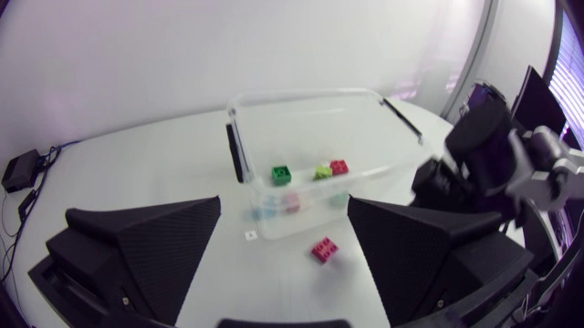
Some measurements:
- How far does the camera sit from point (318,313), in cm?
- ~23.5 centimetres
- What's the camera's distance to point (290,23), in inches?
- ~18.9 inches
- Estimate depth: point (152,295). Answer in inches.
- ~1.7 inches
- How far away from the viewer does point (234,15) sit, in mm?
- ~412 millimetres
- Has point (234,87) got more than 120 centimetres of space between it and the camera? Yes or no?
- no
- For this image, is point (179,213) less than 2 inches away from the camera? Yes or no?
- no
